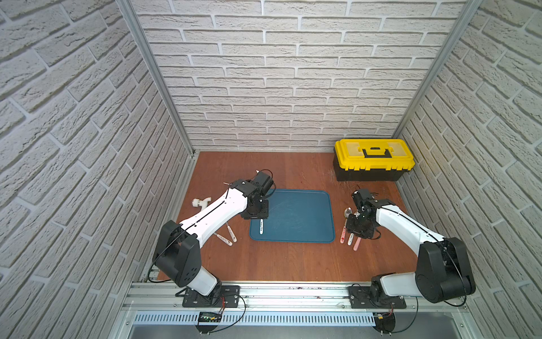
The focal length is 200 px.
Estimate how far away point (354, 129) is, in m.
1.146
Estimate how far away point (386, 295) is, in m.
0.642
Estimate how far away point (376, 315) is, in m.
0.734
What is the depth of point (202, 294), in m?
0.614
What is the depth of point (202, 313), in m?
0.735
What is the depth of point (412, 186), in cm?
102.9
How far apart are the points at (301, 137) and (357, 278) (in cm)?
75.1
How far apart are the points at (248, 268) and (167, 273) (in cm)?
42.6
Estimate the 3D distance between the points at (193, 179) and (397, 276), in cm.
99.0
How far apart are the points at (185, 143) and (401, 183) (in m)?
1.244
